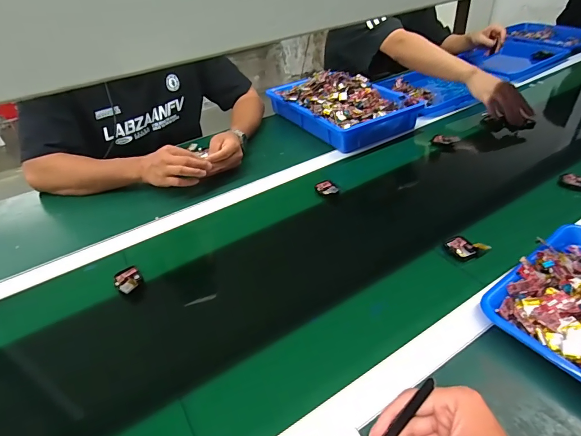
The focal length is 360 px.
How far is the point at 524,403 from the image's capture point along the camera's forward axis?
378 millimetres

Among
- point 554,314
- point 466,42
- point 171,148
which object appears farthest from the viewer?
point 466,42

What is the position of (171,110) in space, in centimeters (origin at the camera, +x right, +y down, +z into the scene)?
(-29.6, -26.7, 90.0)

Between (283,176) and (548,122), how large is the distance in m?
1.442

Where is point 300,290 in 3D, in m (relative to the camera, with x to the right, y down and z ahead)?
(0.026, 0.189, 0.944)

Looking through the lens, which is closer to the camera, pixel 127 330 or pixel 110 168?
pixel 110 168

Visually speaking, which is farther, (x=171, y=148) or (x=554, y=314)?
(x=171, y=148)

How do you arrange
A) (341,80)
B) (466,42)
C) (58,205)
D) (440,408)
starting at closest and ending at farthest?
(440,408) < (58,205) < (341,80) < (466,42)

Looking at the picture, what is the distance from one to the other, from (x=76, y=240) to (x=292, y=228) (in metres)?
0.492

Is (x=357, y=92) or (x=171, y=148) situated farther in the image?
(x=357, y=92)

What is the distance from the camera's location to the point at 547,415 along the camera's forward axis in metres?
0.362

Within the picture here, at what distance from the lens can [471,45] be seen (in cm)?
119.5

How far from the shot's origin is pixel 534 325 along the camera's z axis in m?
0.414

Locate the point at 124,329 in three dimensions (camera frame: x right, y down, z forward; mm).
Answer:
(-398, 267, 869)

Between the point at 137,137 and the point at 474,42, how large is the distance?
1.080 metres

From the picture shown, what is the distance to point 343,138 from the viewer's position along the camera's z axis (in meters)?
0.784

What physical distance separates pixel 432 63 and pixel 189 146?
2.164ft

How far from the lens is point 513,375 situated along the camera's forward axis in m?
0.398

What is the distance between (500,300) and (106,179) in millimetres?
722

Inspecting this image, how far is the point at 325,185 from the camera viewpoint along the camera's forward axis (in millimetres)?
707

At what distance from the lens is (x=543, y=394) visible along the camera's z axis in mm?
378

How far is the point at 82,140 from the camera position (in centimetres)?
80.9

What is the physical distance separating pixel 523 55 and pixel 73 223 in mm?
1472
